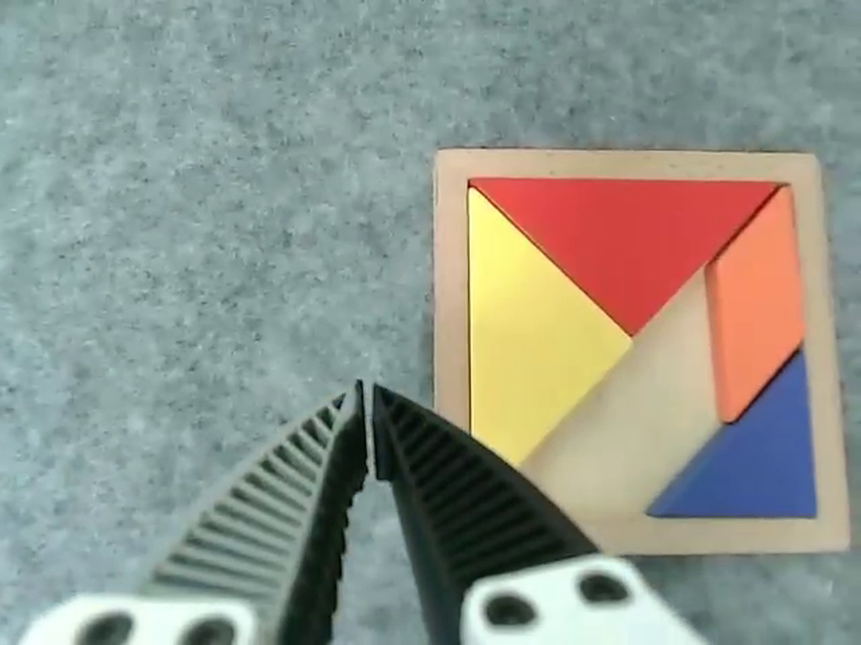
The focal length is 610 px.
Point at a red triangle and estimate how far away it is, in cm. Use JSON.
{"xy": [628, 238], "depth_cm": 18.5}
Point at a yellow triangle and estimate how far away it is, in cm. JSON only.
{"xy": [542, 341], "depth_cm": 17.9}
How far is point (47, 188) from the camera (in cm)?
19.3
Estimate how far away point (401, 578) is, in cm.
18.0
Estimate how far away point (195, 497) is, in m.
0.182
